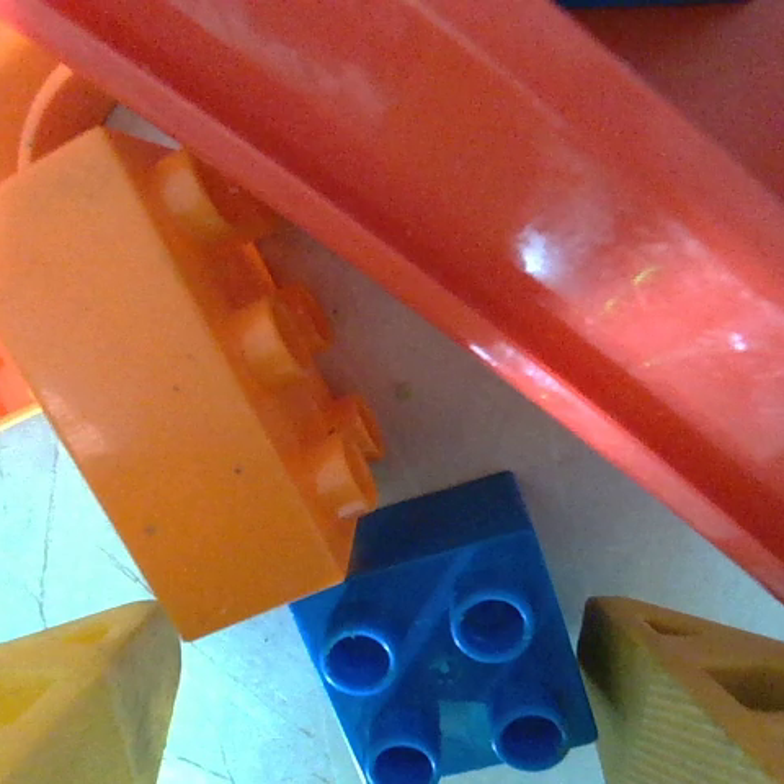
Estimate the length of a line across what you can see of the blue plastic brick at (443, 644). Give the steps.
Actual span ≈ 2.9 cm
Endpoints: (325, 682), (557, 608)
Span in pixels = √((557 - 325)² + (682 - 608)²) = 244 px
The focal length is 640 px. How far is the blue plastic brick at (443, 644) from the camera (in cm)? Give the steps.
Depth = focal length · actual span / span in pixels = 640 · 2.9 / 244 = 7.6 cm
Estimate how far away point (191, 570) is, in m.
0.06
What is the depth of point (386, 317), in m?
0.09
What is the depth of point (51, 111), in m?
0.07
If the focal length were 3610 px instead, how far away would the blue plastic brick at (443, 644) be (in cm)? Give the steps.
Depth = focal length · actual span / span in pixels = 3610 · 2.9 / 244 = 42.9 cm
